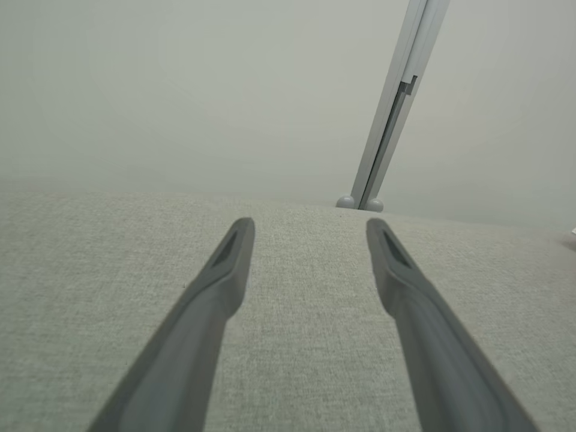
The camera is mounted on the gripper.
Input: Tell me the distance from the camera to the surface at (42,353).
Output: 0.15 metres, roughly.
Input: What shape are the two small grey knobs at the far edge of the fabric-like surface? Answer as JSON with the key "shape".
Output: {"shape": "rounded"}
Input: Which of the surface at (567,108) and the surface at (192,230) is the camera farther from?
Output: Farther: the surface at (567,108)
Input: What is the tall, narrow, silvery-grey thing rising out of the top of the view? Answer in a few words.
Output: A metal post
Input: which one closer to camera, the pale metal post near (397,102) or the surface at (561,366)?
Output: The surface at (561,366) is closer.
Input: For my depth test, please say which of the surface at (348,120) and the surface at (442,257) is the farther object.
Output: The farther one is the surface at (348,120).
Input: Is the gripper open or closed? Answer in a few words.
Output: It is open
